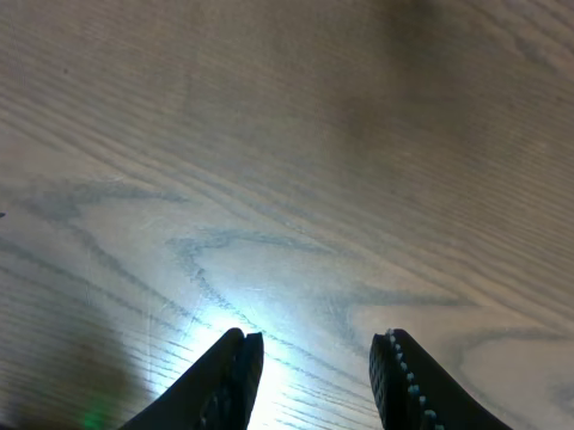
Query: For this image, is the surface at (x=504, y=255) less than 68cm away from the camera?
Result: yes
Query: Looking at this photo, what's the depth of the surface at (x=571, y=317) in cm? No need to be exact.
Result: roughly 28cm
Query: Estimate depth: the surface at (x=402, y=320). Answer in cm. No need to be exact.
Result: roughly 28cm
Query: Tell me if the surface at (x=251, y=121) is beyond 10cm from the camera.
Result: yes
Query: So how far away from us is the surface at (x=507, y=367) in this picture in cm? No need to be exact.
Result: roughly 28cm
